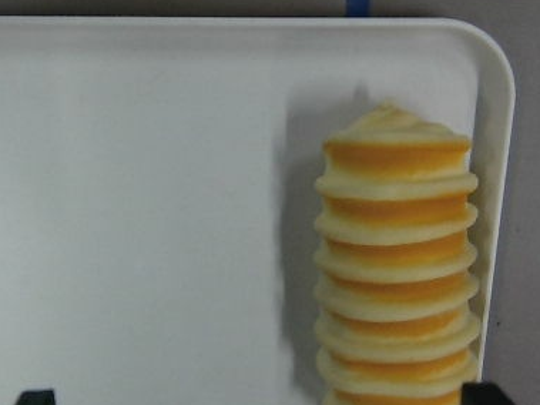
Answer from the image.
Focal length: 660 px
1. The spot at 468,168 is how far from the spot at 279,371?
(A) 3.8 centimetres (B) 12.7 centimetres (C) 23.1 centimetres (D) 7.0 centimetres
B
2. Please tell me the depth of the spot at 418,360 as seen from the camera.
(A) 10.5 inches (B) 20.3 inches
A
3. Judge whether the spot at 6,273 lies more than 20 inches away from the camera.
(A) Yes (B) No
B
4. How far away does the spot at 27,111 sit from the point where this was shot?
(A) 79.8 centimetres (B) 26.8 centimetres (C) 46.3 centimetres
B
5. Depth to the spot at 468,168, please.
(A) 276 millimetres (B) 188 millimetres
A
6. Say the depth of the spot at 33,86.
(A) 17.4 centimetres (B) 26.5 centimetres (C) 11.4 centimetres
B
